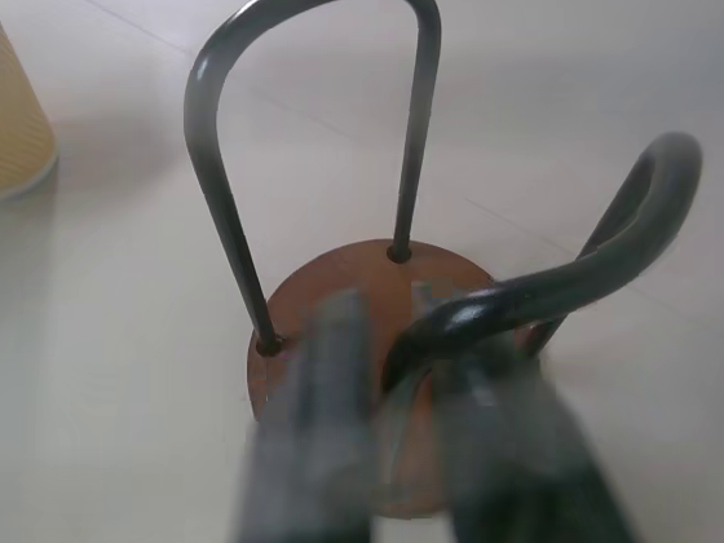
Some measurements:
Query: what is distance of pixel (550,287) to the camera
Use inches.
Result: About 2.4 in.
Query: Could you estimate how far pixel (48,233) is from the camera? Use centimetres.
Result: About 22.3 cm.
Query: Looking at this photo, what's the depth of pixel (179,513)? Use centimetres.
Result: About 16.2 cm.
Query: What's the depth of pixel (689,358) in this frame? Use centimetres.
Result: About 20.2 cm.
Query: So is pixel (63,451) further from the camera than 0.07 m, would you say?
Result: Yes.
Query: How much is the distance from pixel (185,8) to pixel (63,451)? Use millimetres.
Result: About 284 mm.
